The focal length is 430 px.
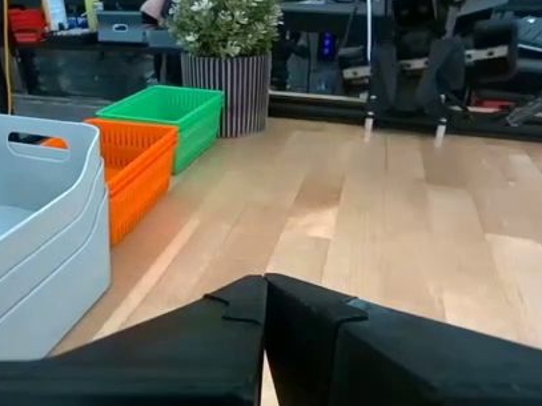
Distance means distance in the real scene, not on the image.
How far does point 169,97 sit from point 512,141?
21.08 inches

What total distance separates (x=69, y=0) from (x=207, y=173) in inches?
86.20

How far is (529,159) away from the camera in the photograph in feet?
2.133

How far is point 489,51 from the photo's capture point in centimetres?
47.3

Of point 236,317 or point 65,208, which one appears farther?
point 65,208

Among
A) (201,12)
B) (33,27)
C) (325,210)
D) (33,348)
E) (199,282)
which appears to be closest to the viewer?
(33,348)

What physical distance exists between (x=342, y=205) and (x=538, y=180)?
0.899ft

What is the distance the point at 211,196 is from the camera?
0.493 m

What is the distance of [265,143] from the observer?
26.10 inches

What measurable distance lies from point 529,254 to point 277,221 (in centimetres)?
23.4

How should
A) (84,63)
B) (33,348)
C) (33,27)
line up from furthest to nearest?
(84,63) > (33,27) > (33,348)

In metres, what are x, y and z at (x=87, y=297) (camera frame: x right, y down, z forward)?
(-0.134, 0.069, 0.299)

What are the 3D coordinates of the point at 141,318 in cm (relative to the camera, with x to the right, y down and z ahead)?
(-9.6, 8.6, 30.7)

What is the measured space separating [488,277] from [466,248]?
0.046 m

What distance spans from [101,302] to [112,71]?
2894mm

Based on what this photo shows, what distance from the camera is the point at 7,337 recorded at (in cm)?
21.7

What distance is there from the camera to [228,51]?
0.600m

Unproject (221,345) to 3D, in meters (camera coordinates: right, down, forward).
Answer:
(-0.007, 0.019, 0.057)

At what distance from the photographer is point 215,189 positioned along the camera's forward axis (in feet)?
1.668

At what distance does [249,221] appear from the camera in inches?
17.60

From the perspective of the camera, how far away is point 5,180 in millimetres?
353

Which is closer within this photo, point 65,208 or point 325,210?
point 65,208

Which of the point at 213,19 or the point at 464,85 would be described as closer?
the point at 464,85
